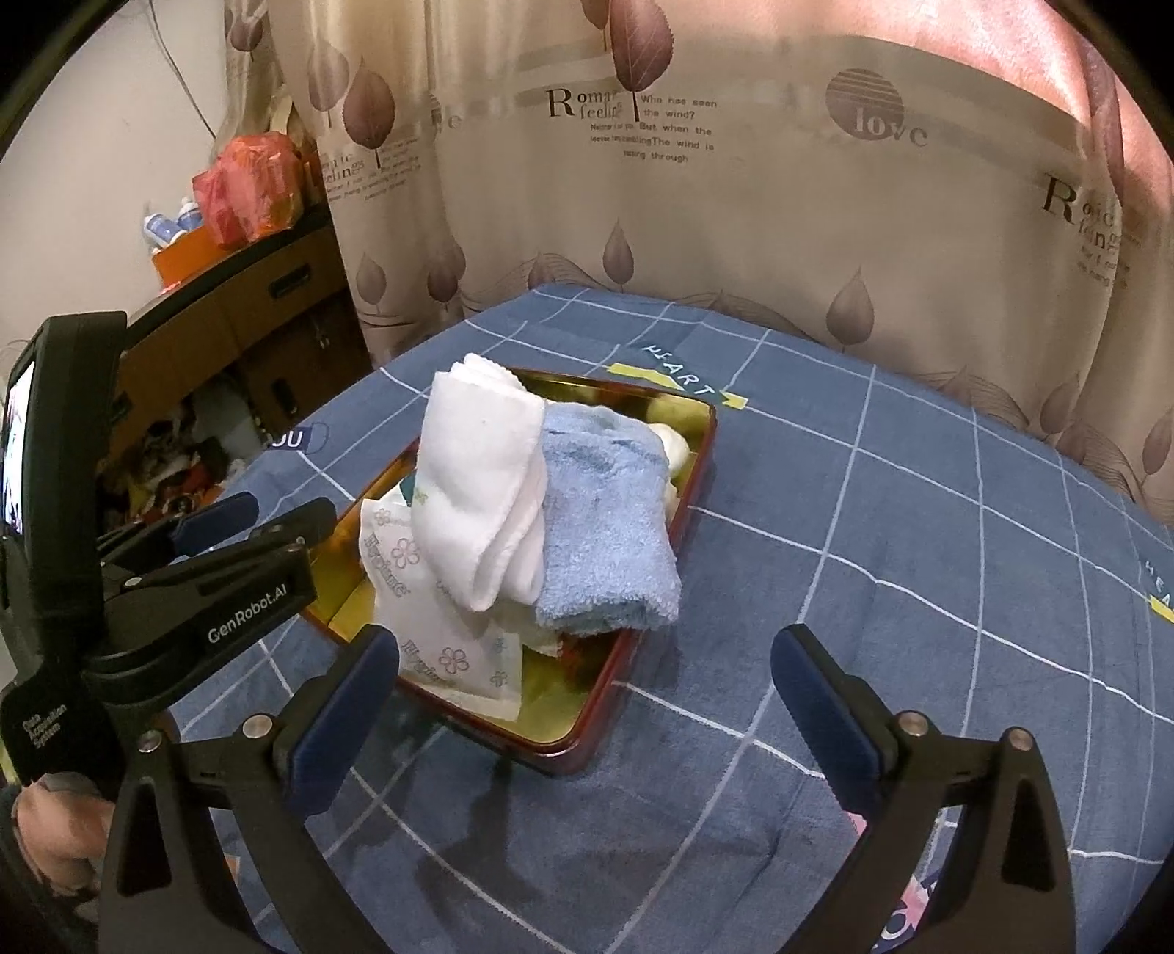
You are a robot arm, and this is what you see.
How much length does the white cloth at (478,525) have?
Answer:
3.6 inches.
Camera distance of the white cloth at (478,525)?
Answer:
5.9 inches.
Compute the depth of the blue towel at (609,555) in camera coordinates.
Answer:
6.4 inches.
